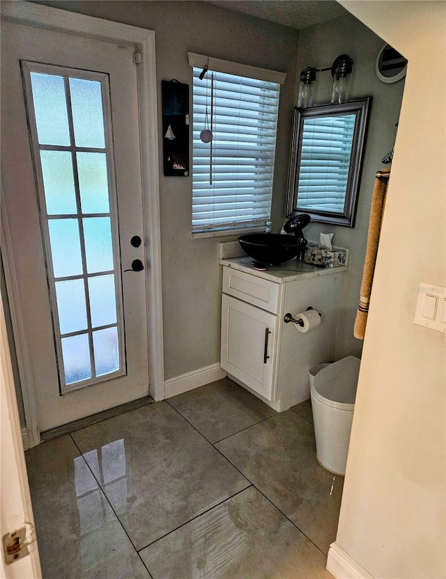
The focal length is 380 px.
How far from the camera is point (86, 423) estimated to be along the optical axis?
2.41 meters

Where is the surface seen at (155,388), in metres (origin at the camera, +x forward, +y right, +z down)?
(2.63, -0.46, 0.68)

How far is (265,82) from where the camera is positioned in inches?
101

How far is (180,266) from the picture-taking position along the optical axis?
2.53m

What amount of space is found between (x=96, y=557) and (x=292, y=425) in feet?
4.33

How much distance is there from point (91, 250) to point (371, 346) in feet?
5.29

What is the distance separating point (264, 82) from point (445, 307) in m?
2.10

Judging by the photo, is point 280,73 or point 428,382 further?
point 280,73

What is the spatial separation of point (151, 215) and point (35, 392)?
1.23 m

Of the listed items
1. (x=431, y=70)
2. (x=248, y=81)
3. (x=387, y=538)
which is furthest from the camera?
(x=248, y=81)

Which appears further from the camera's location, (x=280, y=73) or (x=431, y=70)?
(x=280, y=73)

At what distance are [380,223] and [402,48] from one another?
0.51 m

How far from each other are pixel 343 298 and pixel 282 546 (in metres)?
1.56

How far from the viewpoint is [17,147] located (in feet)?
6.13

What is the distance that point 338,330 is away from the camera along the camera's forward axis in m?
2.73

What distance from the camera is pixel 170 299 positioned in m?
2.54

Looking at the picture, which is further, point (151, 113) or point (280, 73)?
point (280, 73)

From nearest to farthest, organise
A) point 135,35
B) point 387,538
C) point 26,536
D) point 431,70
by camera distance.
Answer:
point 26,536, point 431,70, point 387,538, point 135,35

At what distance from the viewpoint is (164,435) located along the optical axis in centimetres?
233

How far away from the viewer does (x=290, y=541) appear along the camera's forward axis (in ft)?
5.54

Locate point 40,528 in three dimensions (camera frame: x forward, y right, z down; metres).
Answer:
(1.72, -0.82, 1.08)

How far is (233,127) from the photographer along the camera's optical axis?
8.34 ft

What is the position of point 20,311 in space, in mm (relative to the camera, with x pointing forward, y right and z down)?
(2004, -1058, 115)
